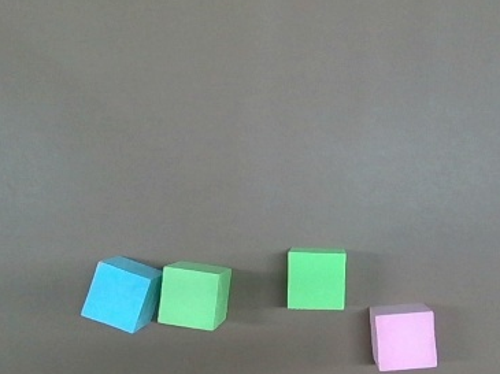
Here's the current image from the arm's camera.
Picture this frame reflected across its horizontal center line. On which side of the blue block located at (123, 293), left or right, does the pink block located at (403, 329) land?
right
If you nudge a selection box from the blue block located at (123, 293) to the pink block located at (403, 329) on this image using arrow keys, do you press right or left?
right
